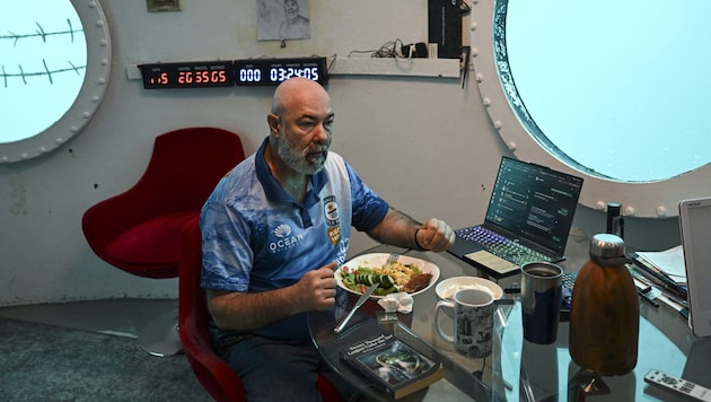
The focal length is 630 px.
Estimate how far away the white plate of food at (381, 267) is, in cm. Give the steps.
Edge pixels: (335, 274), (440, 274)
Actual size: about 28.6 cm
Size in pixels = 440 - 335 = 105 px
Depth = focal length * actual size / size in pixels = 630 * 28.6 / 105 = 171.6 cm
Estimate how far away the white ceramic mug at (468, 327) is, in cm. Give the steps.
Edge pixels: (468, 287), (468, 357)
Actual size: about 15.0 cm
Size in pixels = 357 - 287 = 70 px
Depth = focal length * actual size / size in pixels = 630 * 15.0 / 70 = 135.0 cm
